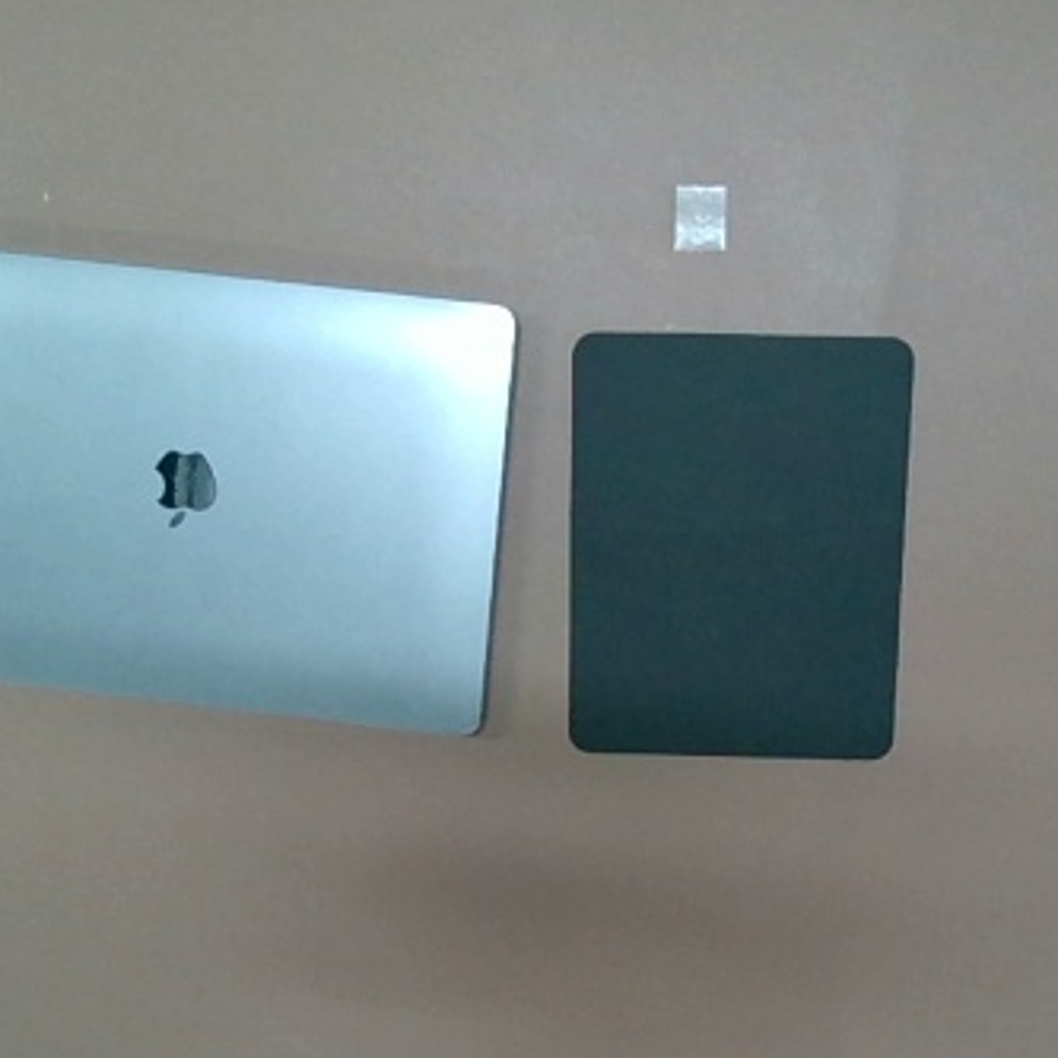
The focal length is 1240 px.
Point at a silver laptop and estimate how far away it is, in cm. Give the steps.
Location: (198, 490)
Edge pixels: (165, 697), (210, 276)
Span in pixels = √((210 − 165)² + (697 − 276)²) = 423 px
True span ≈ 20.8 cm
Distance = focal length × true span ÷ span in pixels = 1240 × 20.8 ÷ 423 = 61.0 cm
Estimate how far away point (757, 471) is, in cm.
59.9
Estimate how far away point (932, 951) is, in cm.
63.9
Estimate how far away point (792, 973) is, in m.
0.64
